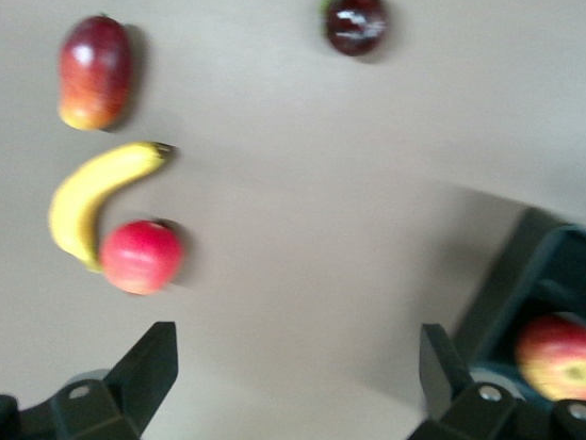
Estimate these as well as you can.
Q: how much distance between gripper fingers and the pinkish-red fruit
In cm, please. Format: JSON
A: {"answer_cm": 31.2}
